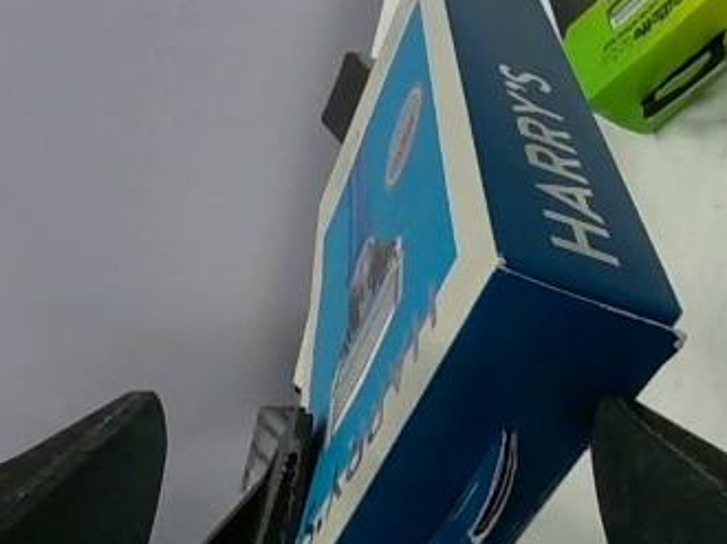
The camera sees the spot at pixel column 175, row 523 at a depth of 0.845 m.
From the lens, the spot at pixel column 234, row 265 is about 0.807 m away.
The spot at pixel column 410, row 14 lies at roughly 0.252 m from the camera.
The range from the camera to the spot at pixel column 45, row 131 is 0.700 m.
Of the two, the spot at pixel column 20, row 186 and the spot at pixel column 142, row 445, the farther is the spot at pixel column 20, row 186.
The distance from the camera to the spot at pixel column 102, row 362 is 0.770 m.
